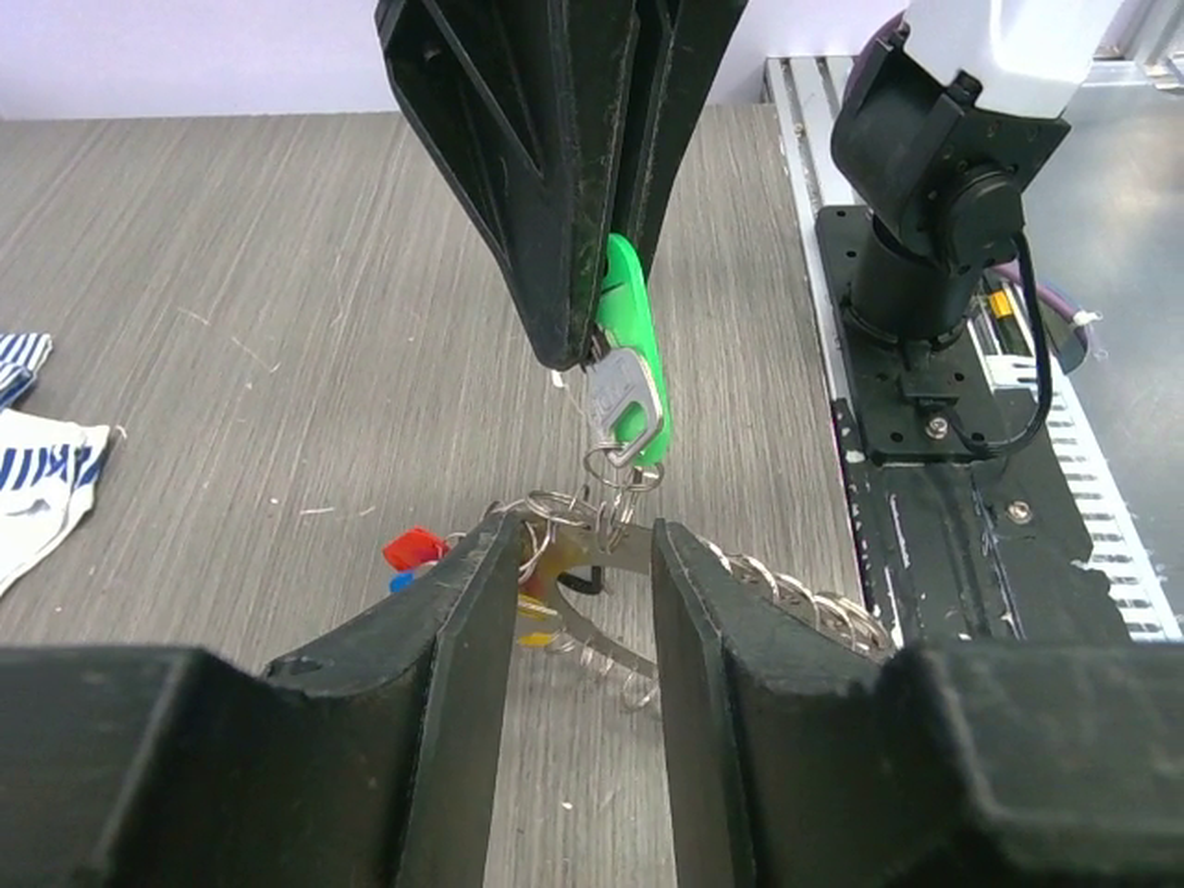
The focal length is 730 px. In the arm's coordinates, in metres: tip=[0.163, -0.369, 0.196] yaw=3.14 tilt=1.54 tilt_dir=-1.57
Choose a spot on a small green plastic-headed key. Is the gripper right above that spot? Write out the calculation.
Small green plastic-headed key: at (622, 315)
Spot straight below the gripper: (623, 762)
Gap right in the picture ≈ 0.011 m
Gap up in the picture ≈ 0.032 m
Picture right, in the arm's axes = (cos(yaw), sin(yaw)) = (cos(3.14), sin(3.14)) = (-1.000, 0.002)
Picture up, in the arm's axes = (-sin(yaw), cos(yaw)) = (-0.002, -1.000)
Move = gap right * picture right + gap up * picture up = 0.011 * (-1.000, 0.002) + 0.032 * (-0.002, -1.000) = (-0.011, -0.032) m
Target = tip + move = (0.163, -0.369) + (-0.011, -0.032) = (0.152, -0.401) m
Length of the move = sqrt((-0.011)^2 + (-0.032)^2) = 0.034 m
Lined up (within 0.02 m)? 0.034 >= 0.02, so no
